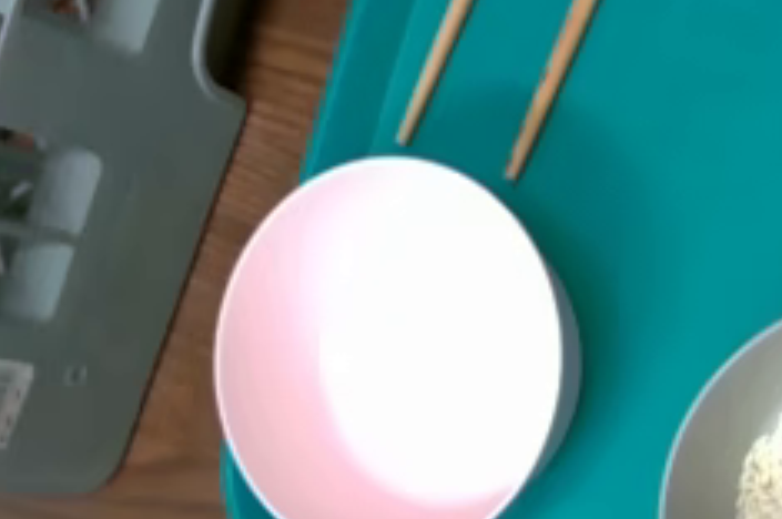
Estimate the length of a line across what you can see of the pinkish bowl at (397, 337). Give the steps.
True size ~ 11.4 cm
Edges: (258, 230), (517, 489)
Apparent size = sqrt((517 - 258)**2 + (489 - 230)**2) = 366 px
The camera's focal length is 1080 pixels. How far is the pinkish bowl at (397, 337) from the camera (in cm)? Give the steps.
Distance = focal length * true size / apparent size = 1080 * 11.4 / 366 = 33.6 cm
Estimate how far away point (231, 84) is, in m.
0.41
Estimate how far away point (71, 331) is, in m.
0.38
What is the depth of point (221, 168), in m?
0.40
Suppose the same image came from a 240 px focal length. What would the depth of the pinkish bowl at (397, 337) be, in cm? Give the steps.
Distance = focal length * true size / apparent size = 240 * 11.4 / 366 = 7.5 cm
